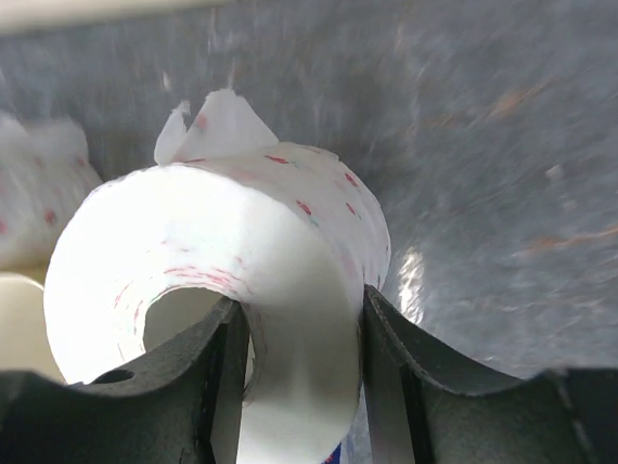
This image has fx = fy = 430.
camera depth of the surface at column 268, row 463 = 13.0 centimeters
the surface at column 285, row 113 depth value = 31.0 centimeters
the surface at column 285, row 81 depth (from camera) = 30.8 centimeters
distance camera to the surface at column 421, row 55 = 29.4 centimeters
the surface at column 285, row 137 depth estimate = 31.1 centimeters
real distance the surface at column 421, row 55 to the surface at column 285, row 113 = 10.3 centimeters
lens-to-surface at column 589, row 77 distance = 28.0 centimeters
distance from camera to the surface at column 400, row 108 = 29.8 centimeters
